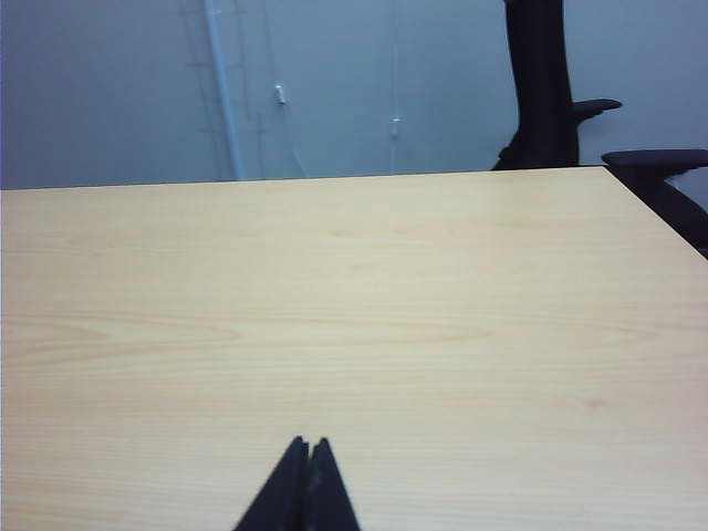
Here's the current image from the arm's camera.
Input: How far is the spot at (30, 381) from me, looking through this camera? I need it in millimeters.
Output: 366 millimeters
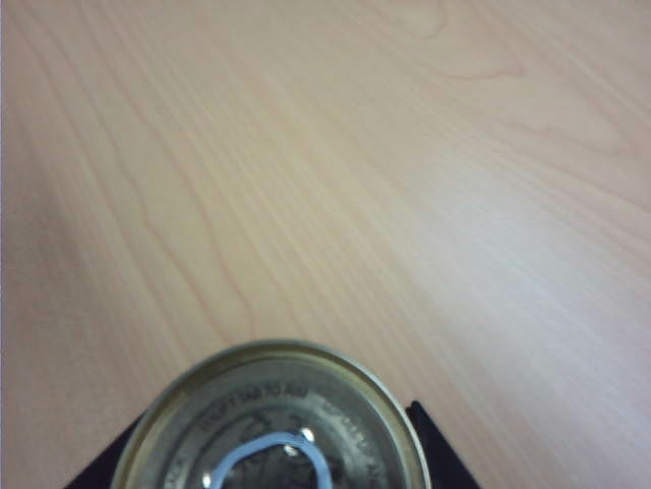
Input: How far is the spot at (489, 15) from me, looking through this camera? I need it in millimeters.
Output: 285 millimeters
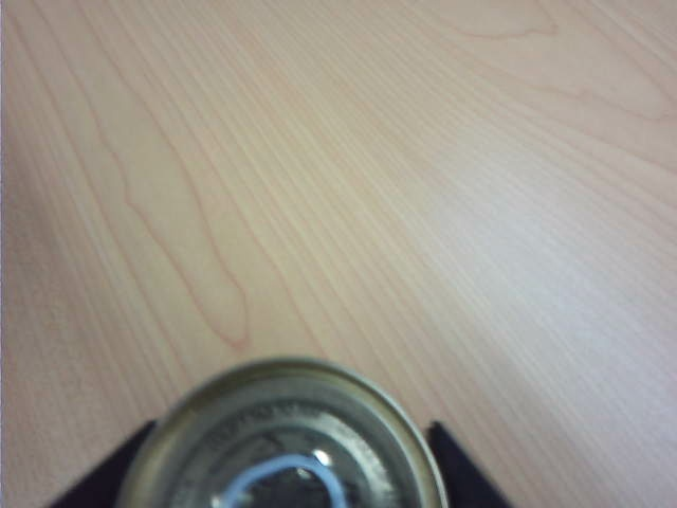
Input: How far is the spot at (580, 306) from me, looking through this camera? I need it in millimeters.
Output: 172 millimeters
